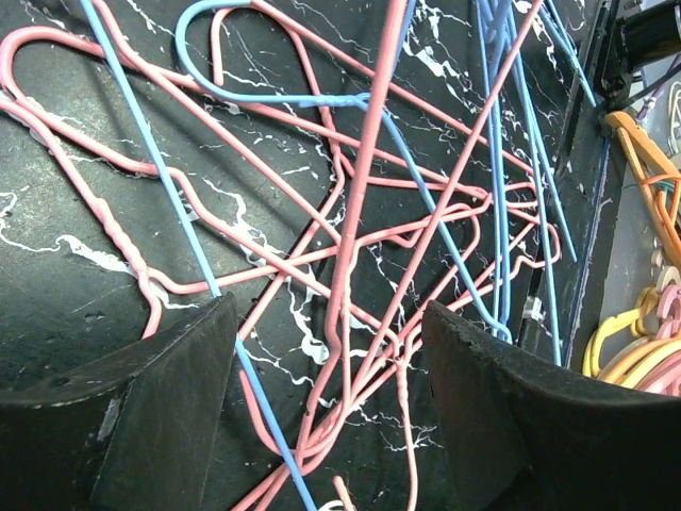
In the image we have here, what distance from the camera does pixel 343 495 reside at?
0.226 meters

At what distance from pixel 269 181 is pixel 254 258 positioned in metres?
0.041

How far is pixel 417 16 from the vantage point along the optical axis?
0.294m

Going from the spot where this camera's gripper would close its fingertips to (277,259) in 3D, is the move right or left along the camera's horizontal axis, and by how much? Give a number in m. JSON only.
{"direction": "left", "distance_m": 0.025}

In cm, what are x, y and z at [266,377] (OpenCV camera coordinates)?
(-3.3, 5.9, 20.7)

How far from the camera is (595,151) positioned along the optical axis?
463 millimetres

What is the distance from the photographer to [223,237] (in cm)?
19.9

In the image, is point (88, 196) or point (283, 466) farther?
point (283, 466)

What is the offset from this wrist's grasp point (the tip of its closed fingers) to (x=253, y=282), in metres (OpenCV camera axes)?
(-0.037, -0.007, 0.057)

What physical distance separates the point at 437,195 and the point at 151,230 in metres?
0.193

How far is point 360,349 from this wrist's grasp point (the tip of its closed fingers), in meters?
0.101

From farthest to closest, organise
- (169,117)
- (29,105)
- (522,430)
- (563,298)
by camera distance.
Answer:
(563,298), (169,117), (29,105), (522,430)

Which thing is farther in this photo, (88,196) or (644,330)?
(644,330)

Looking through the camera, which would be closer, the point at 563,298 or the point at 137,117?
the point at 137,117

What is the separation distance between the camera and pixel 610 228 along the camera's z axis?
46.8 centimetres

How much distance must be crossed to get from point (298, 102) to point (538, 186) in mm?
244

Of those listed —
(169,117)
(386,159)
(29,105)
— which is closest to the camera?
(29,105)

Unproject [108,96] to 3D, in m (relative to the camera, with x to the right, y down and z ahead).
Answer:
(-0.094, -0.067, 0.172)

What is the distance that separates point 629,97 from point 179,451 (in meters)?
0.631

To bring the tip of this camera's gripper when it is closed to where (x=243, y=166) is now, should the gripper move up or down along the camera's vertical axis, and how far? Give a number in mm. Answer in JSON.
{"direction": "up", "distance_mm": 64}

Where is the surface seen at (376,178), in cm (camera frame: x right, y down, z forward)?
(2.6, -4.9, 25.4)

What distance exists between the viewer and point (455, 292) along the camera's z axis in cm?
29.8

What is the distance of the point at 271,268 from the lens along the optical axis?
0.206m

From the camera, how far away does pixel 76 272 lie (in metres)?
0.162

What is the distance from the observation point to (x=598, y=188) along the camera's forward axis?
456 mm

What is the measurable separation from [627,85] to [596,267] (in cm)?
23.9

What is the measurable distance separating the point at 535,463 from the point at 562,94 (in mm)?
458
